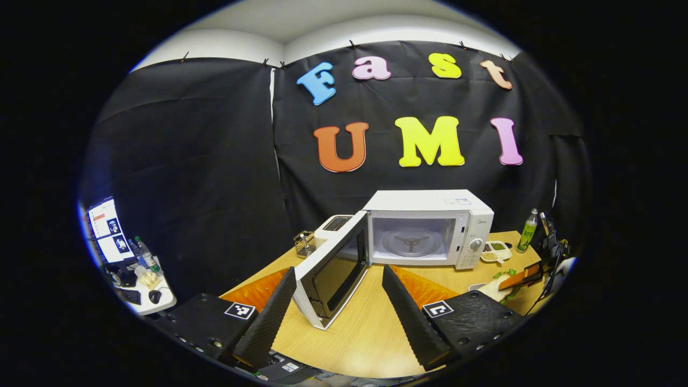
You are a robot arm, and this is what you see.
(1) Tell me how far into the scene point (x=285, y=199) sits, measured from the camera. (Unit: m)
Solution: The camera is separated from point (x=285, y=199) by 0.983 m.
(2) How far back from the lens is the toaster located at (x=333, y=225) in m?
Solution: Measured from the camera, the toaster located at (x=333, y=225) is 0.591 m away.
(3) What depth does the camera see the white microwave located at (x=430, y=226) at in m?
Solution: The white microwave located at (x=430, y=226) has a depth from the camera of 0.614 m.
